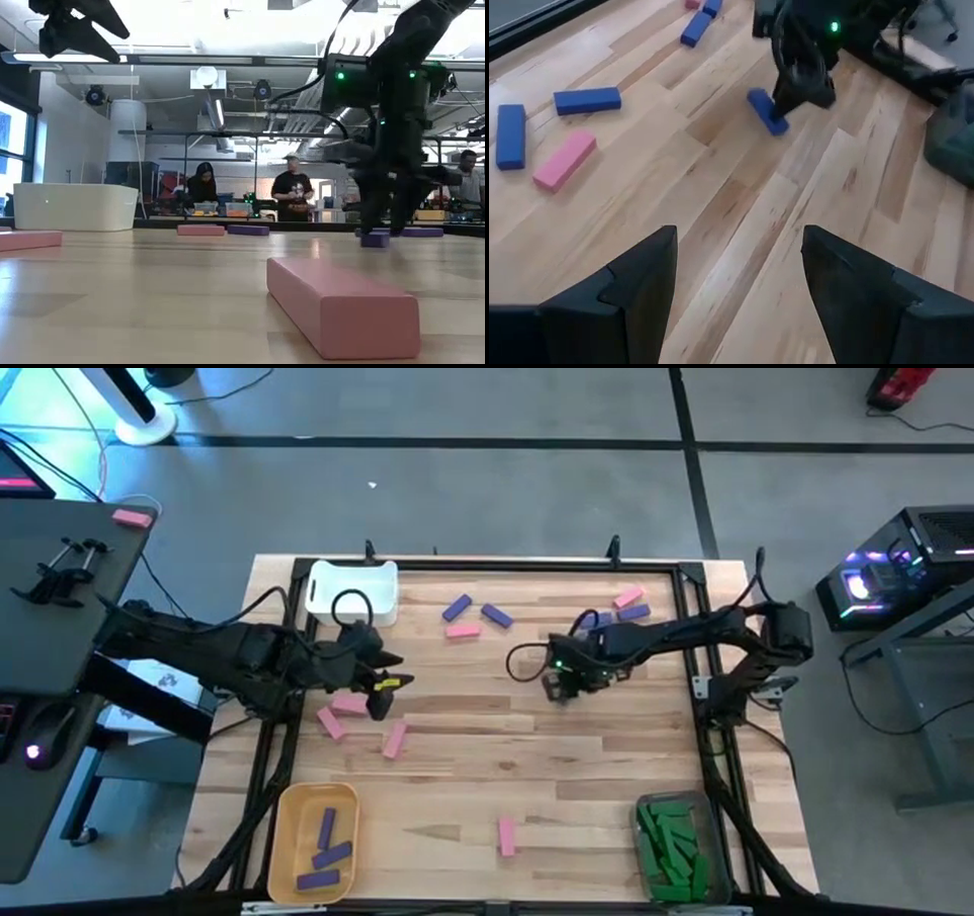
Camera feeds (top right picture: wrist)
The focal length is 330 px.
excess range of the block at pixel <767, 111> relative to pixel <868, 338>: 0.399 metres
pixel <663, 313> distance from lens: 0.085 metres
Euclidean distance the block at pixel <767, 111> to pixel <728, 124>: 0.063 metres
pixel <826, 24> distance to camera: 0.354 metres
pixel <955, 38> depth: 3.038 metres
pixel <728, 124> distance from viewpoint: 0.447 metres
